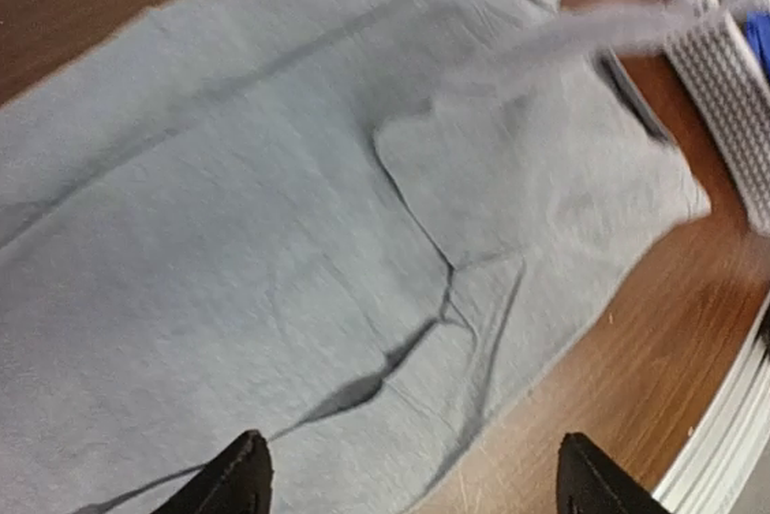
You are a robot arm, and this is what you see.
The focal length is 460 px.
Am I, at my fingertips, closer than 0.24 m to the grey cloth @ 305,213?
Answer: yep
